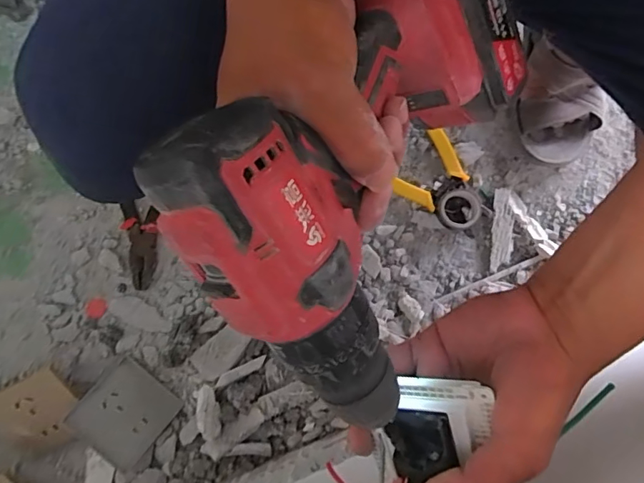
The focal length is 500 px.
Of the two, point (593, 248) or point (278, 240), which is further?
point (593, 248)

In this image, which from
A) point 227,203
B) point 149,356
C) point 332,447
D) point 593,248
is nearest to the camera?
point 227,203

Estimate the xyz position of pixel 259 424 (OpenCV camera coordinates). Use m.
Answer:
(-0.064, 0.186, 0.535)

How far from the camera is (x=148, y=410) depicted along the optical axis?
1.848ft

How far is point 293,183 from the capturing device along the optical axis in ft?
0.58

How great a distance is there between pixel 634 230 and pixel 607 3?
0.482 ft

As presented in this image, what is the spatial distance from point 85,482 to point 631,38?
636mm

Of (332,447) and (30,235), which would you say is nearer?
(332,447)

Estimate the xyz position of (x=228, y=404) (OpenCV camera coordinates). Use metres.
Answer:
(-0.097, 0.168, 0.543)

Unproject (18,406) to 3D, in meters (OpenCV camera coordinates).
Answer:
(-0.305, 0.165, 0.537)

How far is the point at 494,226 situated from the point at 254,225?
1.582 ft

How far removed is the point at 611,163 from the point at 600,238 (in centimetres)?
43.5

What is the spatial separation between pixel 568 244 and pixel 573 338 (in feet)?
0.18

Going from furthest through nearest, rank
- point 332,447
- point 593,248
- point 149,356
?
point 149,356, point 332,447, point 593,248

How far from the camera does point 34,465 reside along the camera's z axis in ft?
1.88

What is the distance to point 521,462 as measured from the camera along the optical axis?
9.65 inches

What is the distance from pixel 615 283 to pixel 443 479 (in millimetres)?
132

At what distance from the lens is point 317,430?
54.2 centimetres

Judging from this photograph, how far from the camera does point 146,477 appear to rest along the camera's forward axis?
55.4cm

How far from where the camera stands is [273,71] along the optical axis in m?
0.20

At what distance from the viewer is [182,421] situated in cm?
56.7

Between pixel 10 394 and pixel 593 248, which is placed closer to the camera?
pixel 593 248

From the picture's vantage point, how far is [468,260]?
1.966 feet
